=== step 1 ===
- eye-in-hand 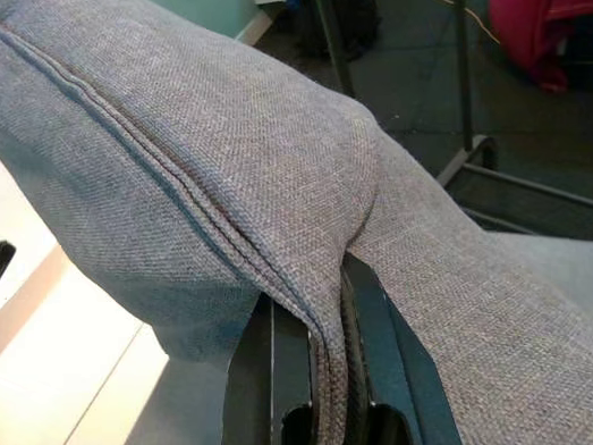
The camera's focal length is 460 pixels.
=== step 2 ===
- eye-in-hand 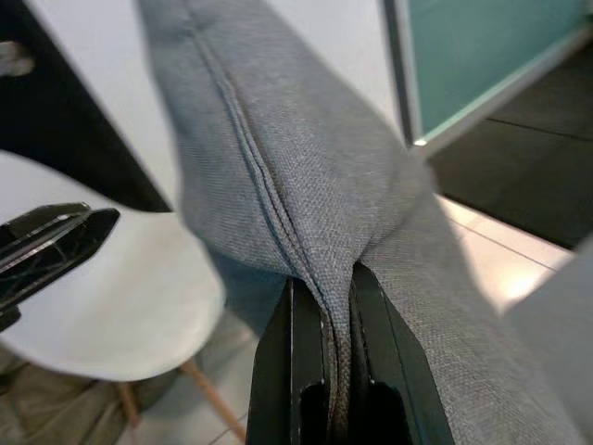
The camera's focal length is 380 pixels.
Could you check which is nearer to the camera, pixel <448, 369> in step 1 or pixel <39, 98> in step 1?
From the camera's viewpoint, the closer of pixel <448, 369> in step 1 and pixel <39, 98> in step 1 is pixel <448, 369> in step 1.
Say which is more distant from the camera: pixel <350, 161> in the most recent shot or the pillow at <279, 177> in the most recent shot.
Looking at pixel <350, 161> in the most recent shot and the pillow at <279, 177> in the most recent shot, the one further back is pixel <350, 161> in the most recent shot.
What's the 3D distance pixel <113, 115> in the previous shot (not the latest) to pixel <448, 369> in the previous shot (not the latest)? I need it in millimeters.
Pixel <113, 115> in the previous shot (not the latest) and pixel <448, 369> in the previous shot (not the latest) are 97 millimetres apart.
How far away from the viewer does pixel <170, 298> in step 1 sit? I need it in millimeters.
Pixel <170, 298> in step 1 sits 108 millimetres from the camera.
